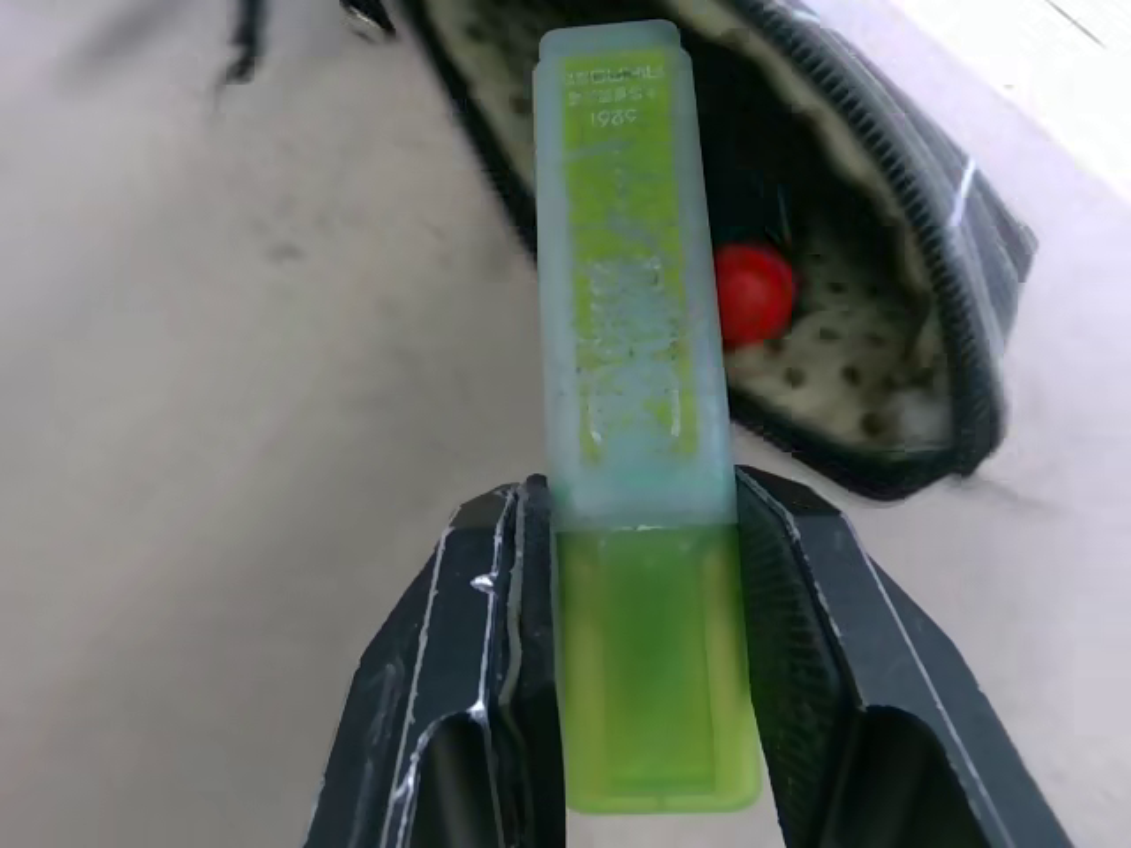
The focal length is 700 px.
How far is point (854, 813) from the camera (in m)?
0.06
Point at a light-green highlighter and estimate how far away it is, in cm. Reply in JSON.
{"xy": [654, 689], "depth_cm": 8.5}
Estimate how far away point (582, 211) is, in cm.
10.0
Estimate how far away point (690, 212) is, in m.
0.10
